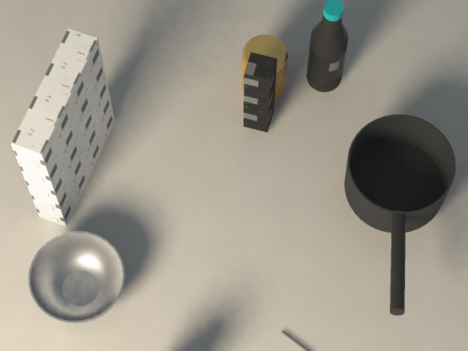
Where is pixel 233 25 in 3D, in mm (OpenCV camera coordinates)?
(-1, -260, 2222)

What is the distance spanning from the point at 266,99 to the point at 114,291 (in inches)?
15.17

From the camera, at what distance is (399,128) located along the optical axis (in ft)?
6.85

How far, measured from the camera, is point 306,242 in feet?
6.78

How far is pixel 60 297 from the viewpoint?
202.6 cm

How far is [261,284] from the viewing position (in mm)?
2040

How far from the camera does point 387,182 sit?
6.900ft

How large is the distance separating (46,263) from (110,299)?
11.6 cm

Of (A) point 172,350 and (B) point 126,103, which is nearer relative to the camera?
(A) point 172,350

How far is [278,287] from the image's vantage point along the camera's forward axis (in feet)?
6.68

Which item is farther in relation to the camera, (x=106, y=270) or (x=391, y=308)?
(x=106, y=270)

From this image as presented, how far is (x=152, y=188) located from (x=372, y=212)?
1.191 feet

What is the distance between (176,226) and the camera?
6.818 feet

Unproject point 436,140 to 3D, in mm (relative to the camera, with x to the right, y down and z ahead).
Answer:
(325, -57, 2064)

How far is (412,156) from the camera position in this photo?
2121 mm

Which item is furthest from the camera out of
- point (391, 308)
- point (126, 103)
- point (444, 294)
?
point (126, 103)

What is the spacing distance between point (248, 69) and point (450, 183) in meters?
0.36
